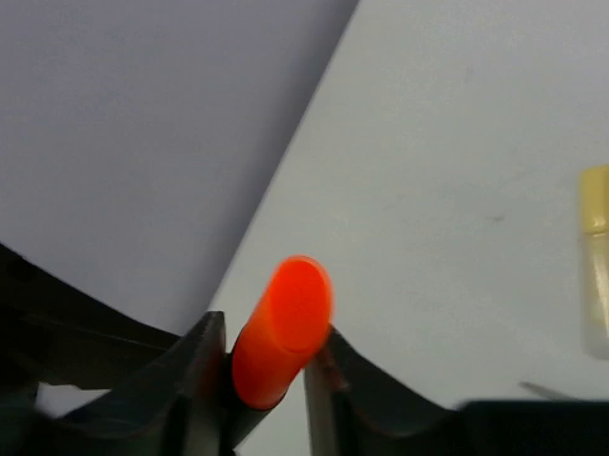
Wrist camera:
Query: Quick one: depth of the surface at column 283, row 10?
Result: It's roughly 56.1 cm from the lens.
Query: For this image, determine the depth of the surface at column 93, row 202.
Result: The camera is 53.6 cm from the surface at column 93, row 202.
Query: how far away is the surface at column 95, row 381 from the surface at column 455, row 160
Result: Roughly 34.4 cm.
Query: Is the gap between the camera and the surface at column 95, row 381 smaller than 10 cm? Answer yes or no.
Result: No
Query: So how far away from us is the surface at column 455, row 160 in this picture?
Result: 42.1 cm from the camera.
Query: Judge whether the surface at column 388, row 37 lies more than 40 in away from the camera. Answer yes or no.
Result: No
